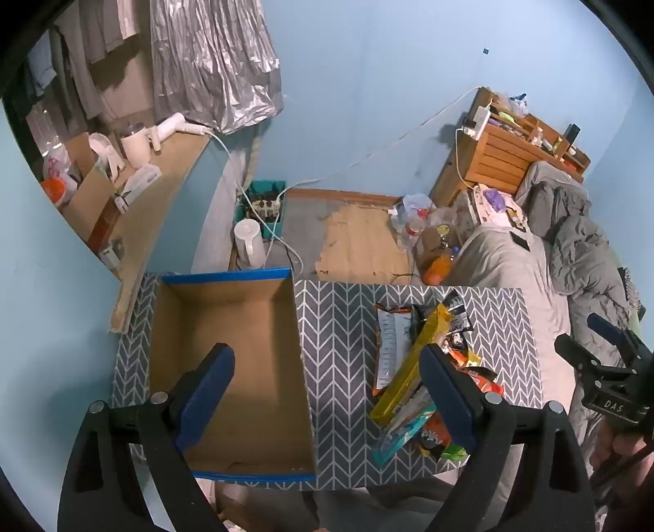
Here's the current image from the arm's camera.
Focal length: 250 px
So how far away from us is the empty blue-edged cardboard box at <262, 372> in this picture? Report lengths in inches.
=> About 15.3in.
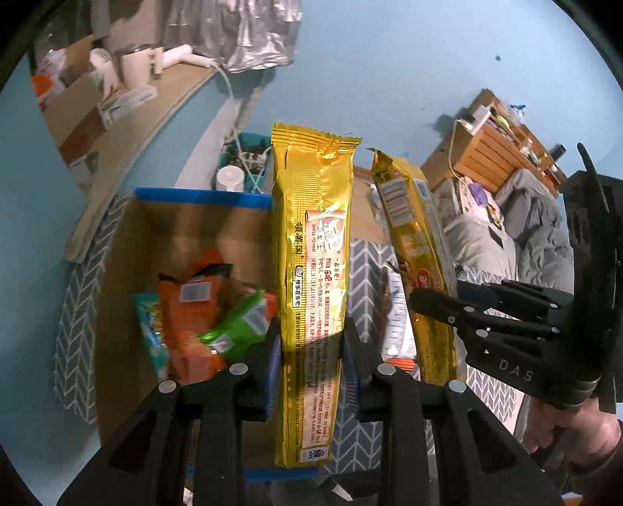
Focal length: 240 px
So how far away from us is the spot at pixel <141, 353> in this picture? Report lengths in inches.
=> About 9.5in.
